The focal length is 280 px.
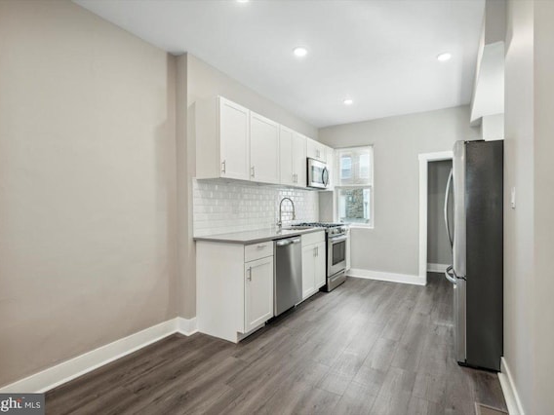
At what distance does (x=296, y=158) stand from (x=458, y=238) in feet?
7.93

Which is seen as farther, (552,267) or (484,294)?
(484,294)

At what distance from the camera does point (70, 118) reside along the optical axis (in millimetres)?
2224

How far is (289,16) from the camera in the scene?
233 centimetres

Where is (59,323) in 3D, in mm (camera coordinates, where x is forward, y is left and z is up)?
(2148, 1583, -854)

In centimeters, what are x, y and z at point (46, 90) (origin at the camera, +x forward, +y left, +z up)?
(210, 164, 84)

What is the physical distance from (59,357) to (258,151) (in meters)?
2.53

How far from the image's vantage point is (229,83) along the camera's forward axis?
3472 millimetres

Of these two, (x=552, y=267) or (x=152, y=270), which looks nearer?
(x=552, y=267)

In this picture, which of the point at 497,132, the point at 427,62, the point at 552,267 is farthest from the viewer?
the point at 497,132

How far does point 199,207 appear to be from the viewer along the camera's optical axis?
120 inches

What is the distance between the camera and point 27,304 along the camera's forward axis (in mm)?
1997

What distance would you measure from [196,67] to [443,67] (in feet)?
8.99

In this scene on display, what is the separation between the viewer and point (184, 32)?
2601 mm

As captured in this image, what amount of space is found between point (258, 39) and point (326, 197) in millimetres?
3408

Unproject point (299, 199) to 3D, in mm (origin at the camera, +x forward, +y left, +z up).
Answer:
(4978, -414, 144)

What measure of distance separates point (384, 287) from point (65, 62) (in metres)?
4.60

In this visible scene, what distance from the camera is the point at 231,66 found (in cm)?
322

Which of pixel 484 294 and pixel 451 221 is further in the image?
pixel 451 221

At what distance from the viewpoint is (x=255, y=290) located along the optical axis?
2.80 meters

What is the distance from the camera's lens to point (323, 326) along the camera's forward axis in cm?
300

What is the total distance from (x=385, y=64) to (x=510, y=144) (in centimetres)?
173

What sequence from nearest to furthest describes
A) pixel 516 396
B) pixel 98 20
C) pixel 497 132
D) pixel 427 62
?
pixel 516 396 < pixel 98 20 < pixel 427 62 < pixel 497 132
